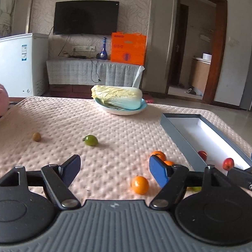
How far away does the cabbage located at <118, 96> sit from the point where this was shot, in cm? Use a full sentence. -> Relative to the camera, the cabbage located at <118, 96> sits at a depth of 54.9cm.
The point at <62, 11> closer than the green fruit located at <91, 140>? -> No
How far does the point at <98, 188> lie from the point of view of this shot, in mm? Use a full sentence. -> In this image, the depth of the point at <98, 188> is roughly 260mm.
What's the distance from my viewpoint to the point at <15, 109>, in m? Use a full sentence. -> The point at <15, 109> appears at a camera distance of 0.470m.
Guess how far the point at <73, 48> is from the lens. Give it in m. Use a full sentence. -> The point at <73, 48> has a depth from the camera of 1.926m.
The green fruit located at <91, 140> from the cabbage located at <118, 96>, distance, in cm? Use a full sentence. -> Between the green fruit located at <91, 140> and the cabbage located at <118, 96>, the distance is 24.2cm.
